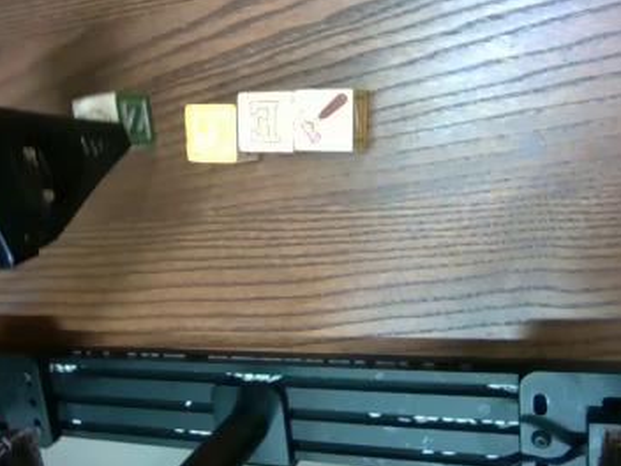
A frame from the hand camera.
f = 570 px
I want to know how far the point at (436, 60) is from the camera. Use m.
Around 0.287 m.
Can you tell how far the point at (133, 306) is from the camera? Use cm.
Around 38.0 cm.
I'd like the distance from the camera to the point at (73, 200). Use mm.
Around 285 mm.
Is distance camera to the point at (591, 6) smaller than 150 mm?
No.
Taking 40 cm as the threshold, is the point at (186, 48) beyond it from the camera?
No.
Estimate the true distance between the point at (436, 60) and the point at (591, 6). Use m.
Around 0.072 m.
